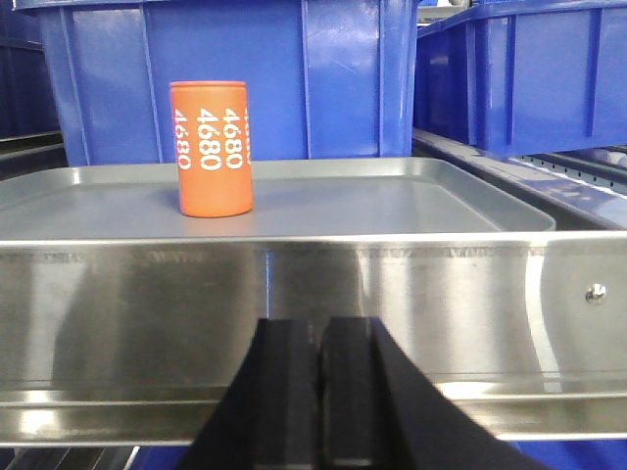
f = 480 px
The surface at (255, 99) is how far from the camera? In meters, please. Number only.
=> 0.446
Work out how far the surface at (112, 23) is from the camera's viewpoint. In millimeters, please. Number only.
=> 416
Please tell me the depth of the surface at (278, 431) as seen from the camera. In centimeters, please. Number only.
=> 7.3
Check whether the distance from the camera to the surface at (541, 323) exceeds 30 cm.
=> no
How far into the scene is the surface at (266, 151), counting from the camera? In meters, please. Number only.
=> 0.460
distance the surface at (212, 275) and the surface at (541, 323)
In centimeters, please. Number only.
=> 13.4
